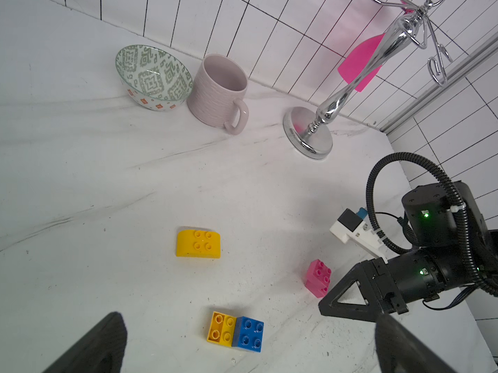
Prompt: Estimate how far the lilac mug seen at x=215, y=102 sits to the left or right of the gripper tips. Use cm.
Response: Left by 6.3 cm

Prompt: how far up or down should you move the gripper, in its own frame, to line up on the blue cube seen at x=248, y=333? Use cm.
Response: Down by 19.2 cm

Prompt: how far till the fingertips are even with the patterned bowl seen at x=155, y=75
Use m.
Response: 0.392 m

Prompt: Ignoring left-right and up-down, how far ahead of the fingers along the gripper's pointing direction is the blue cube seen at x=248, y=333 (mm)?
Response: 124 mm

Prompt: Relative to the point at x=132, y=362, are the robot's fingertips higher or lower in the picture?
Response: Higher

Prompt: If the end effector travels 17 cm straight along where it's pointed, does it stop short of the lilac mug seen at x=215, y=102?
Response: Yes

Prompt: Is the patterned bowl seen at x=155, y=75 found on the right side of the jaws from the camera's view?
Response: No

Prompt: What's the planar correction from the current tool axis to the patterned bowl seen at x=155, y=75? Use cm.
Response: Left by 16.9 cm, then up by 7.3 cm

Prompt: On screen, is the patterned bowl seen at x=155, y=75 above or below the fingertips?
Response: Above

